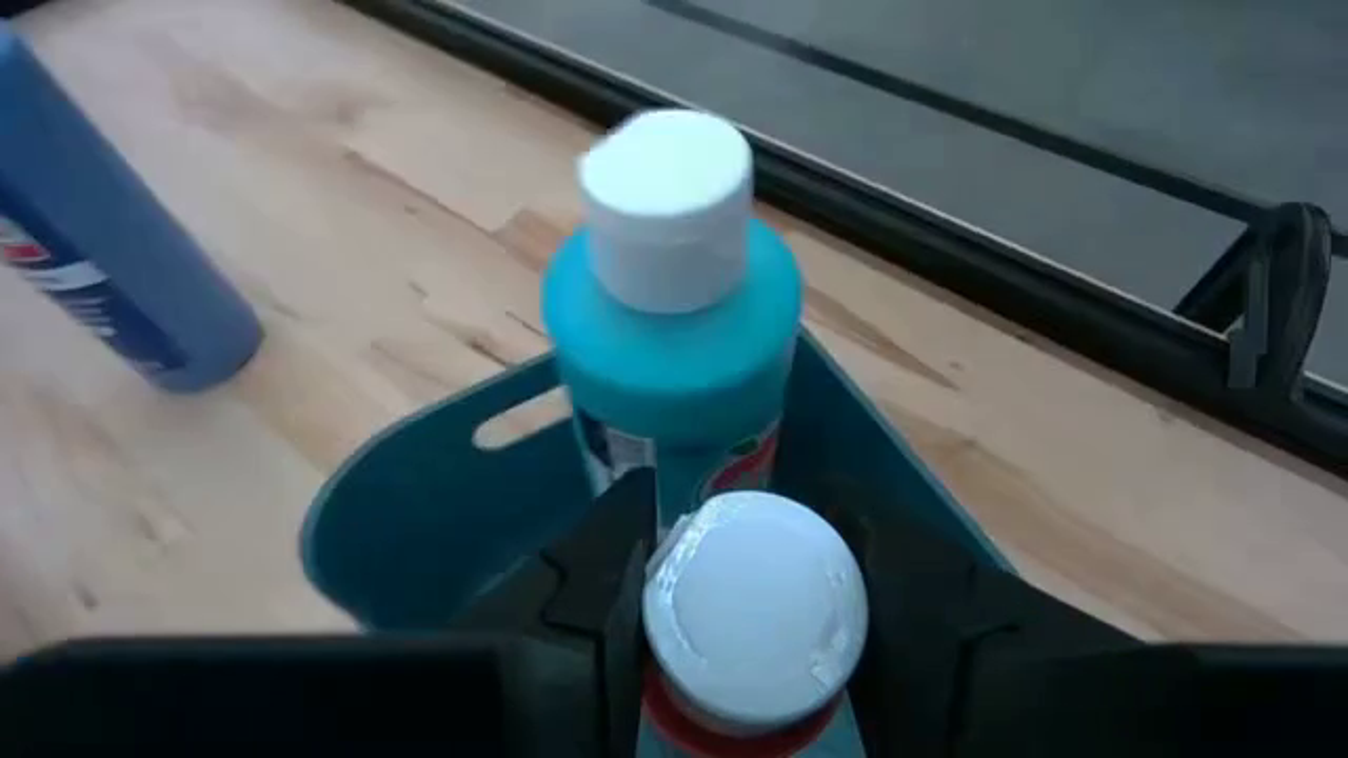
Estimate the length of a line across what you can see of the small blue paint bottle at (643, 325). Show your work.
True span ≈ 4.5 cm
Edge pixels: (557, 350), (798, 281)
Span in pixels = √((798 − 557)² + (350 − 281)²) = 251 px
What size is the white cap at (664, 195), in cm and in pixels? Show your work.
True span ≈ 3.3 cm
Edge pixels: (664, 110), (664, 312)
Span in pixels = 312 − 110 = 202 px
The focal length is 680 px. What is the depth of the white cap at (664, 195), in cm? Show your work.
Depth = focal length × true span ÷ span in pixels = 680 × 3.3 ÷ 202 = 11.1 cm
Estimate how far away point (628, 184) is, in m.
0.103
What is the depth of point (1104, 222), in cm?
148.1
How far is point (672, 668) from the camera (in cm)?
7.6
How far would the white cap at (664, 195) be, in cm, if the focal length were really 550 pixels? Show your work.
Depth = focal length × true span ÷ span in pixels = 550 × 3.3 ÷ 202 = 9.0 cm
